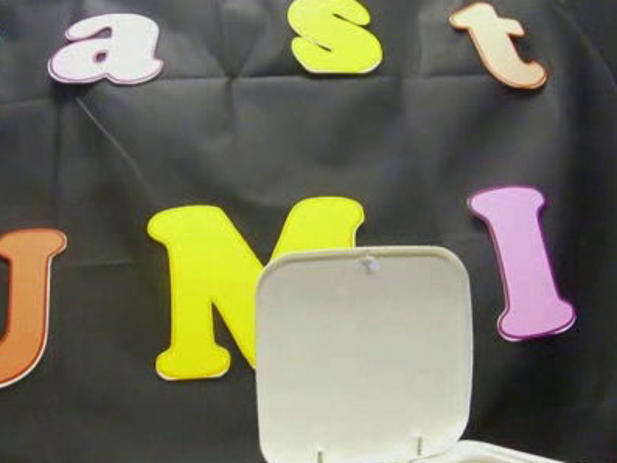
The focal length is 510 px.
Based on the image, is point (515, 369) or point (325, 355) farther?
point (515, 369)

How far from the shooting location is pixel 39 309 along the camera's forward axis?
0.656 meters

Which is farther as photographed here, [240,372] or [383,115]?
[383,115]

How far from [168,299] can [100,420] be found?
23.1 centimetres

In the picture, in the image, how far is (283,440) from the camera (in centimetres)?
35.5

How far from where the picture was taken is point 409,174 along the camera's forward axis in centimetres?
89.9

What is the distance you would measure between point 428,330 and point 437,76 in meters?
0.766

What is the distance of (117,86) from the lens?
823 mm

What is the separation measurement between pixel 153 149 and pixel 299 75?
0.332 metres

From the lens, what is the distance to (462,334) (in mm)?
400

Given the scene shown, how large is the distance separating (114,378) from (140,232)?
0.853ft

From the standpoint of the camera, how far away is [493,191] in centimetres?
88.7

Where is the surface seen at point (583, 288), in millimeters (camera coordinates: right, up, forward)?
(507, -89, 797)

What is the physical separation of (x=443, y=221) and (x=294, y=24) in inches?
21.03

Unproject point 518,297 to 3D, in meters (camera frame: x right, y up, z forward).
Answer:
(0.374, -0.113, 0.812)

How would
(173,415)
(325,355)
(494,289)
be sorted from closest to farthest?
(325,355), (173,415), (494,289)

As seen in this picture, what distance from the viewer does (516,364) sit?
78.3cm

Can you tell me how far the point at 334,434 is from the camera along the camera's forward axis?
0.364 m

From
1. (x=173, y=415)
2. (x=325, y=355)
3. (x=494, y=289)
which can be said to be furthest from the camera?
(x=494, y=289)

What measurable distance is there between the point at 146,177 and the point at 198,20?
1.380 feet

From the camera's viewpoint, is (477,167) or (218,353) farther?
(477,167)

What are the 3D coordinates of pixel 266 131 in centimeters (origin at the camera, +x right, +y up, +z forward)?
(-6.6, 20.0, 85.8)

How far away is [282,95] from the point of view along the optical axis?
35.09 inches
